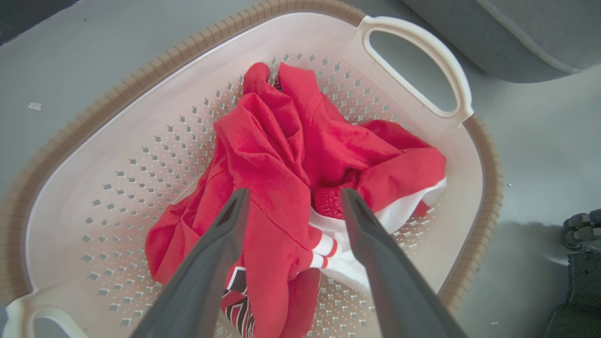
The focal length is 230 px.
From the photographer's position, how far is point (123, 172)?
0.575ft

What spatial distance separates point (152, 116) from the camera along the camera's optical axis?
165 millimetres

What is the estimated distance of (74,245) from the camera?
164 millimetres

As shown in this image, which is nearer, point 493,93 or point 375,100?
point 375,100

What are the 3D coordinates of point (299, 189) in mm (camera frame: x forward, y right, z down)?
(149, -1, 17)

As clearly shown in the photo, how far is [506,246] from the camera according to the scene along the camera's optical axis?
288 mm

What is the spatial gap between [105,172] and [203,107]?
0.087 m

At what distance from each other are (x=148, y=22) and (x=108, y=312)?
1.322ft

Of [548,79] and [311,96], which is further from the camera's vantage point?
[548,79]

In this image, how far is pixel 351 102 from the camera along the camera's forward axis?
21.3 centimetres

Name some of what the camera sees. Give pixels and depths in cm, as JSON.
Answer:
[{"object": "clothing", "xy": [282, 140], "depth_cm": 16.9}]

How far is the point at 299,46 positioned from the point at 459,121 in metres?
0.135

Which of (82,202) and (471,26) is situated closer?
(82,202)

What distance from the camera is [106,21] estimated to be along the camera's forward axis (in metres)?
0.338

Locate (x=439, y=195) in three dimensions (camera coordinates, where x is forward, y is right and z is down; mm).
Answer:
(182, 111, 25)

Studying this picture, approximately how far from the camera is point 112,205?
0.183 metres

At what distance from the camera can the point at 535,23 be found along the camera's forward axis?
24.7 centimetres

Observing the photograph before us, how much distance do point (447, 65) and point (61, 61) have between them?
47.4cm
